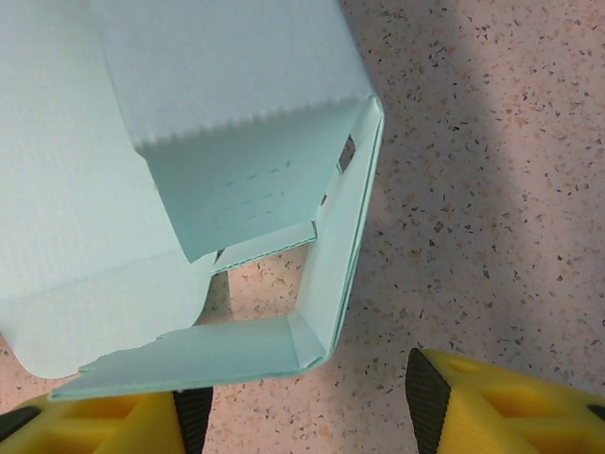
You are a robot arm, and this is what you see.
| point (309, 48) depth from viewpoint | 6.1 centimetres |
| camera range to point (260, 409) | 15.5 centimetres |
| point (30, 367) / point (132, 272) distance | 5.3 centimetres |
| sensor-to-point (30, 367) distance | 14.5 centimetres |
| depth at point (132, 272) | 15.3 centimetres |
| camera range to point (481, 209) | 16.0 centimetres |
